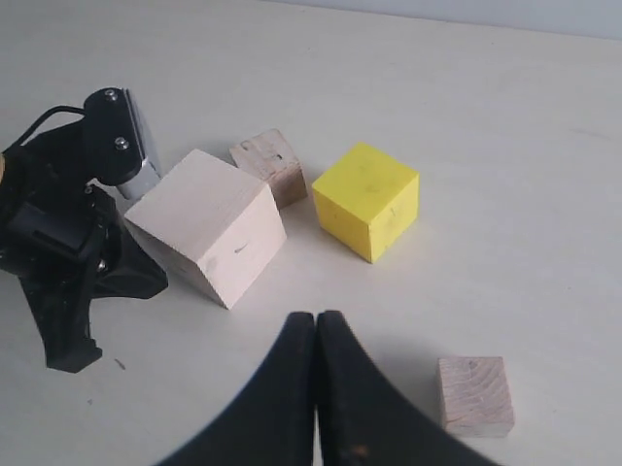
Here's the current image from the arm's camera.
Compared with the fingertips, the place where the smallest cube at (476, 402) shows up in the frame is lower.
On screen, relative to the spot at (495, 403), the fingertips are higher.
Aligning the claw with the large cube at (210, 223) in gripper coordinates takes 7 centimeters left and 5 centimeters down.
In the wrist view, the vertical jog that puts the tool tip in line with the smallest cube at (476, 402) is 13 centimeters down.
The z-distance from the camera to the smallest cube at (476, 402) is 28 centimeters.
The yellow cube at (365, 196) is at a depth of 36 centimeters.
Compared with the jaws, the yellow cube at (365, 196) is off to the right.
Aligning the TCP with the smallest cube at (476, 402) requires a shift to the right.
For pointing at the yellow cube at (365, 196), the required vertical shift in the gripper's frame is down.
